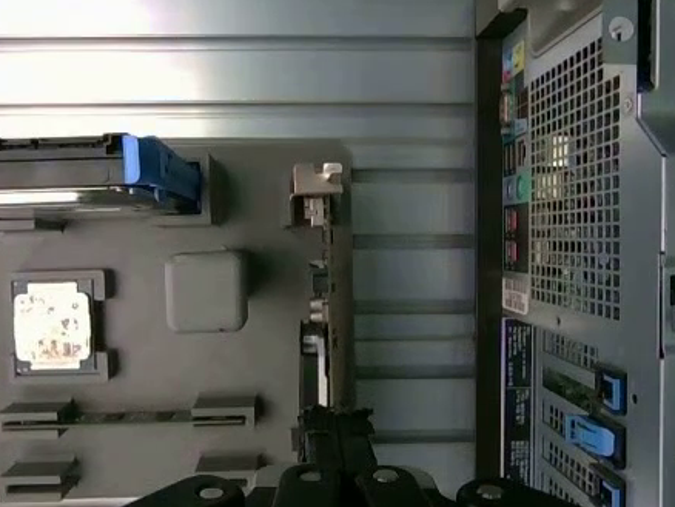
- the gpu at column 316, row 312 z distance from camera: 29.4cm.
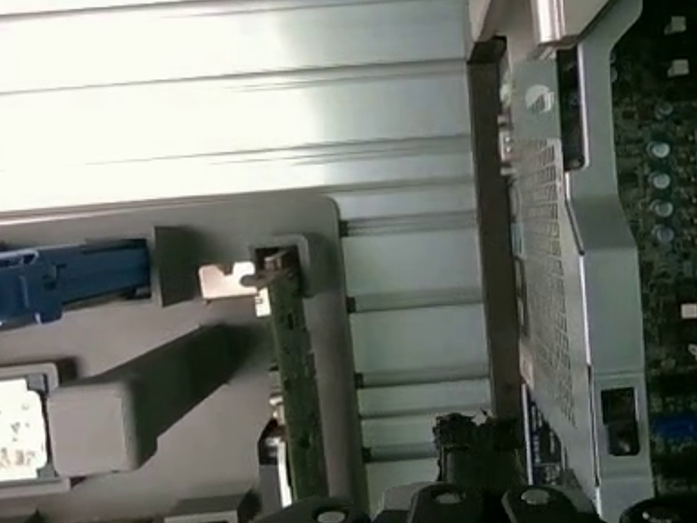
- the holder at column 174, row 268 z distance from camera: 35.7cm.
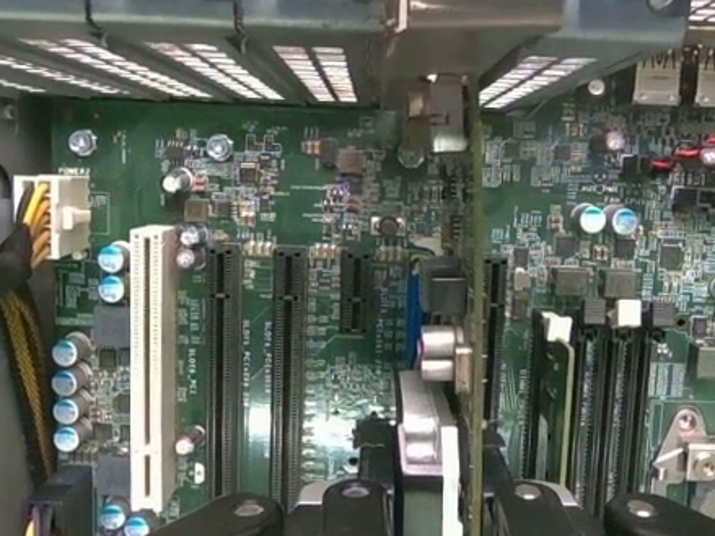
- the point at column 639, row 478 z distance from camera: 20.6cm.
